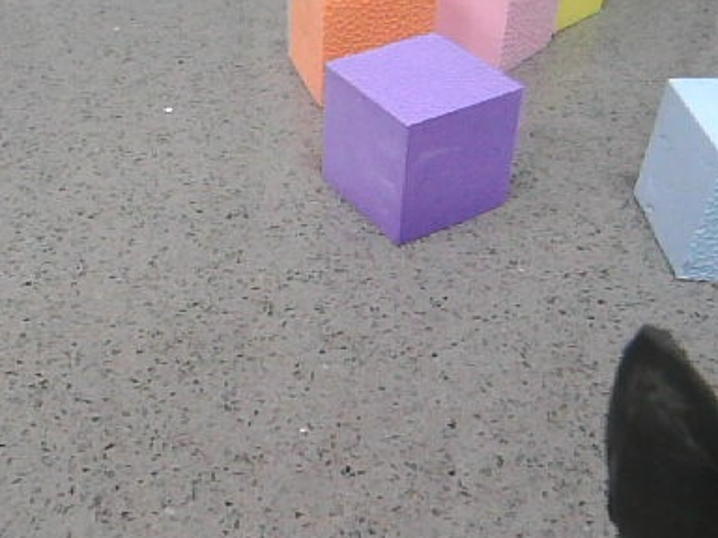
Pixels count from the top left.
the spot at pixel 530,195 range from camera = 420 mm
the spot at pixel 404,243 to the spot at pixel 492,288 straight line = 43 mm
depth reading for the spot at pixel 404,243 = 387 mm
the spot at pixel 537,251 distance from the spot at pixel 588,243 = 23 mm
nearer of the spot at pixel 492,288 and the spot at pixel 307,404 = the spot at pixel 307,404
depth of the spot at pixel 537,251 = 387 mm
the spot at pixel 412,64 depth (from camera) = 386 mm
the spot at pixel 588,243 camera depth = 394 mm
